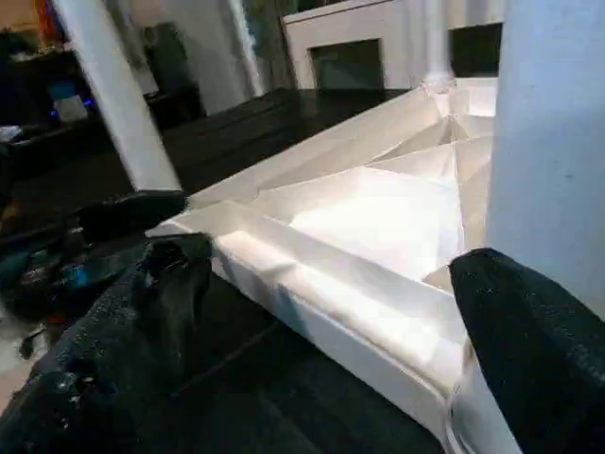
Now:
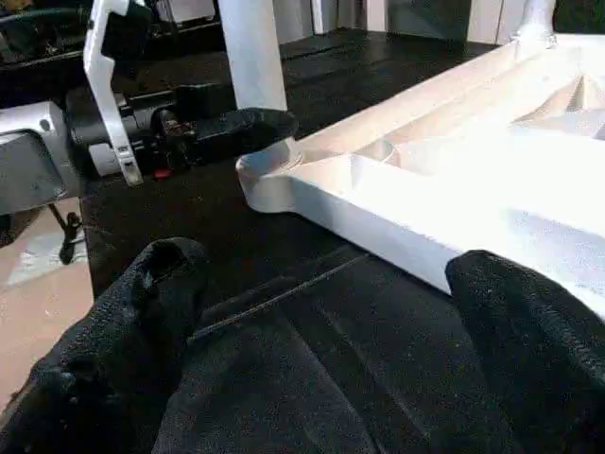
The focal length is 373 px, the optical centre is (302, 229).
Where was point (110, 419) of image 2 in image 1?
on the gripper
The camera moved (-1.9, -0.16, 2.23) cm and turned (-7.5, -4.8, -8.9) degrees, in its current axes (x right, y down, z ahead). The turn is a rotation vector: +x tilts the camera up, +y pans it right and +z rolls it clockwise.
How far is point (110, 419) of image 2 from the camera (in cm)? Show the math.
In image 1: it moves with the camera, so can't triangulate
Estimated depth ≈ 5.8 cm
